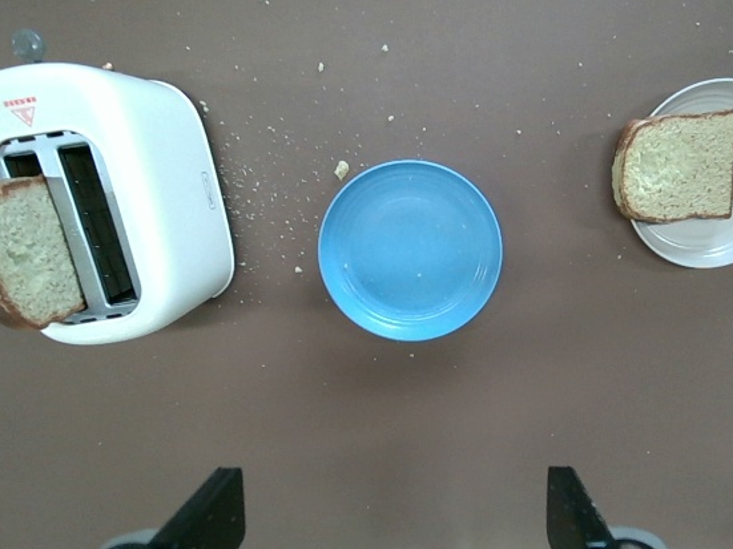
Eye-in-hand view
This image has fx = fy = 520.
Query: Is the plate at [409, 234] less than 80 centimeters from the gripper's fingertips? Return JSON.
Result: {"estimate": true}
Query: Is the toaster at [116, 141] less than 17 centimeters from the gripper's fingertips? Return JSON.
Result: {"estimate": false}
